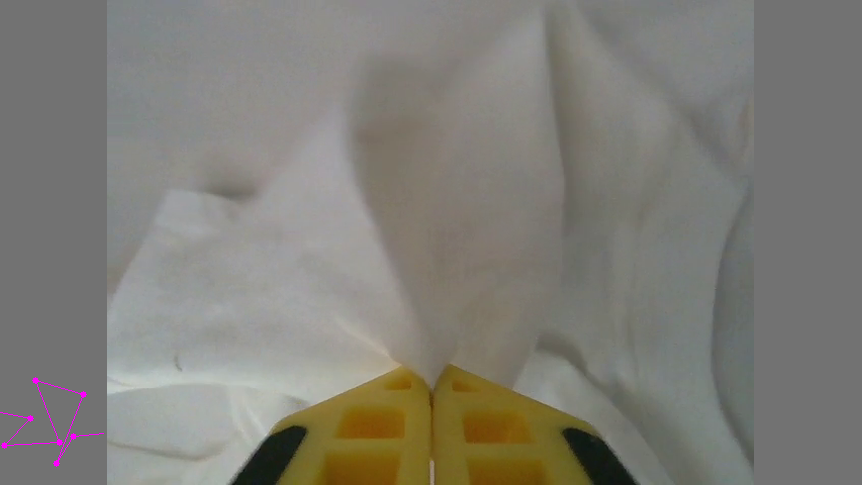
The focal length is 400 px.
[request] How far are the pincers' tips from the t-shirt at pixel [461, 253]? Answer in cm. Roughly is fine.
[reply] 7 centimetres
